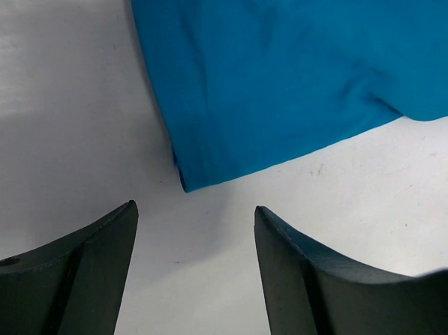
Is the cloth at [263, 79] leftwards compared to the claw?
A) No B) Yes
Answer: A
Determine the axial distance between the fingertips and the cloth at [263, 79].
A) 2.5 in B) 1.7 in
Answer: A
